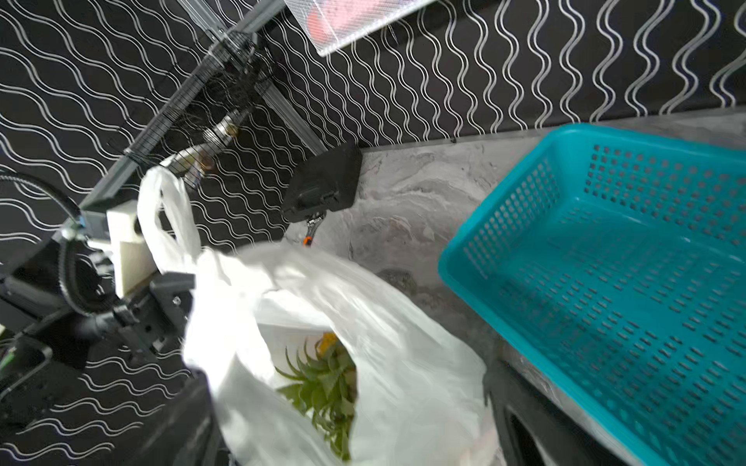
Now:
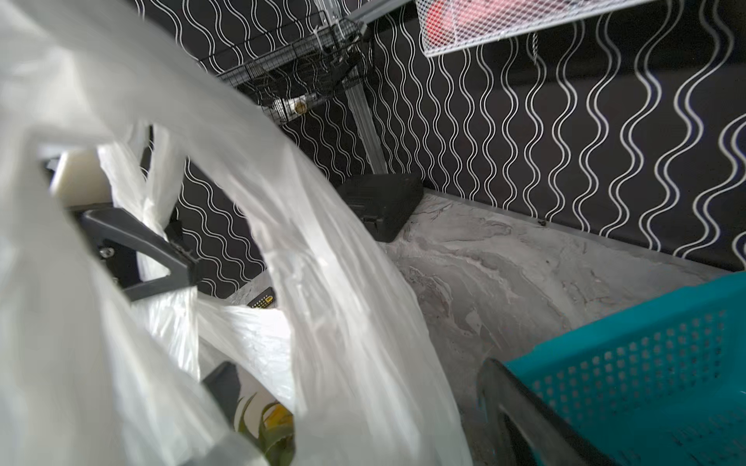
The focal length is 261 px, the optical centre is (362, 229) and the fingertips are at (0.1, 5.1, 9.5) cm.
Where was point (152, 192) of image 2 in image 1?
[185, 247]
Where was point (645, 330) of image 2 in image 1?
[510, 190]
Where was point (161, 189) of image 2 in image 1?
[189, 242]
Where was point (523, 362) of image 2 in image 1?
[453, 242]
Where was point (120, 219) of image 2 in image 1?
[173, 277]
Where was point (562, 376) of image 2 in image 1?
[475, 240]
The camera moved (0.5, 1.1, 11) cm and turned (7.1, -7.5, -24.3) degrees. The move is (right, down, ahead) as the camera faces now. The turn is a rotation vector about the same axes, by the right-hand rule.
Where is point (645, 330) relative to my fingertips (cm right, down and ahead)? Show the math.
In image 1: (510, 190)
Lens distortion: small
Without the rotation = (510, 190) rotated by (-7.1, 7.5, 24.3) degrees = (555, 298)
Shift in x = 555 − 645 = -90 px
Pixels from centre = 555 − 362 = 193 px
Depth = (focal length × move right − pixels from centre × move ahead) ÷ shift = (261 × 0.5 − 193 × 11) ÷ (-90) = (130.5 − 2123) ÷ (-90) = -1992.5 ÷ (-90) = 22.1 cm
Right of the camera ≈ 24.0 cm
Down from the camera ≈ 8.1 cm
From the fingertips = (right, down, depth) − fingertips = (24.0, 8.1, 22.1) − (0.1, 5.1, 9.5) = (23.9, 3.0, 12.6) cm
Between the fingers? no
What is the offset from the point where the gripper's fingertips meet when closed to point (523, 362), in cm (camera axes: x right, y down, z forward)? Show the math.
In image 1: (453, 242)
Lens distortion: small
Without the rotation = (453, 242) rotated by (-7.1, 7.5, 24.3) degrees = (473, 322)
Shift in x = 473 − 523 = -50 px
Pixels from centre = 473 − 362 = 111 px
Depth = (focal length × move right − pixels from centre × move ahead) ÷ shift = (261 × 0.5 − 111 × 11) ÷ (-50) = (130.5 − 1221) ÷ (-50) = -1090.5 ÷ (-50) = 21.8 cm
Right of the camera ≈ 13.4 cm
Down from the camera ≈ 10.5 cm
From the fingertips = (right, down, depth) − fingertips = (13.4, 10.5, 21.8) − (0.1, 5.1, 9.5) = (13.3, 5.4, 12.3) cm
Between the fingers? no
